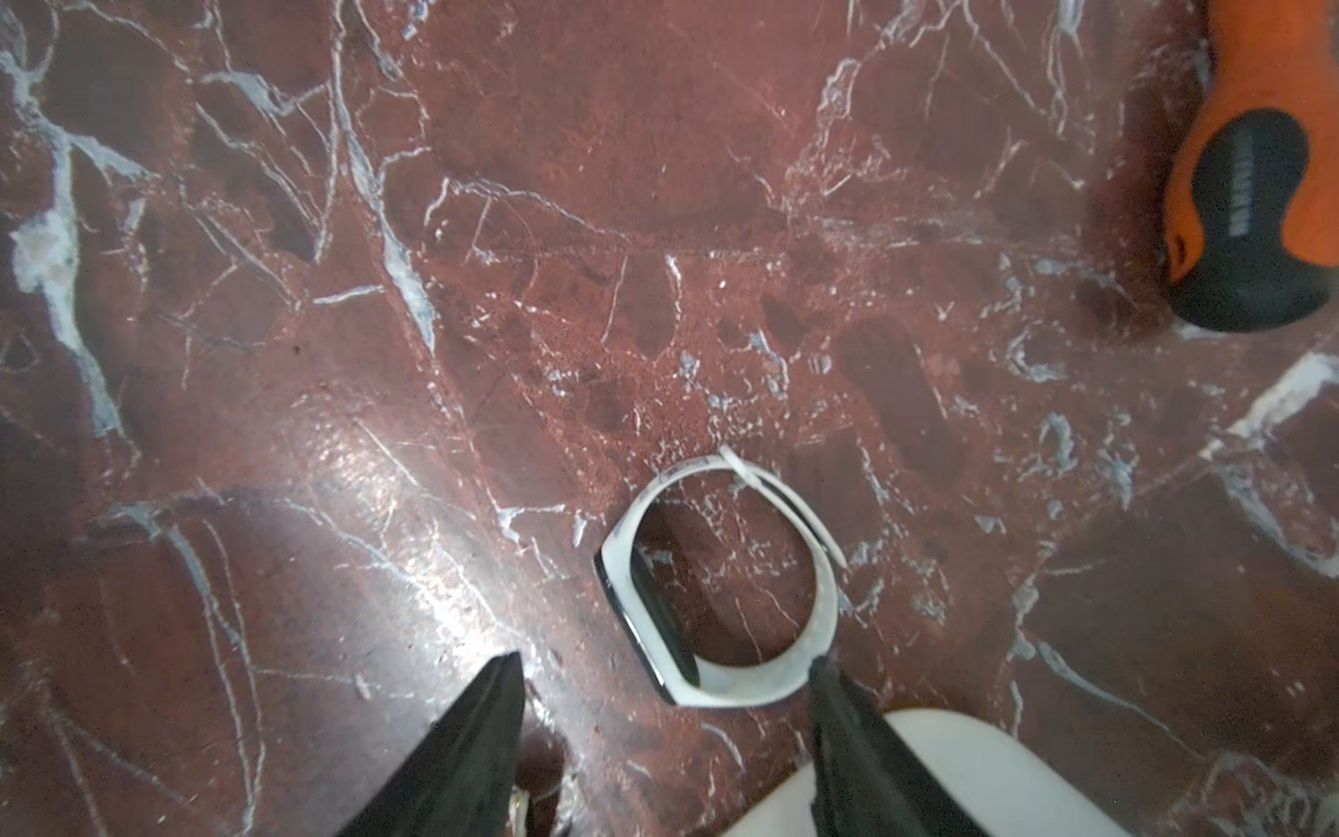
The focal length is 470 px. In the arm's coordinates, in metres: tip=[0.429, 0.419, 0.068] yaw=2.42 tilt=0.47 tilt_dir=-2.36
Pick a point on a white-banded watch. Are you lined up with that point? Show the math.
White-banded watch: at (641, 622)
Spot straight below the gripper: (655, 614)
Error right in the image ≈ -0.004 m
Error up in the image ≈ -0.002 m
Image right, in the arm's axes = (cos(yaw), sin(yaw)) = (cos(2.42), sin(2.42)) = (-0.751, 0.661)
Image up, in the arm's axes = (-sin(yaw), cos(yaw)) = (-0.661, -0.751)
Move = error right × image right + error up × image up = -0.004 × (-0.751, 0.661) + (-0.002) × (-0.661, -0.751) = (0.004, -0.001) m
Target = tip + move = (0.429, 0.419) + (0.004, -0.001) = (0.433, 0.418) m
Length of the move = √(0.004² + (-0.001)²) = 0.004 m
Lined up (within 0.02 m)? 0.004 < 0.02, so yes
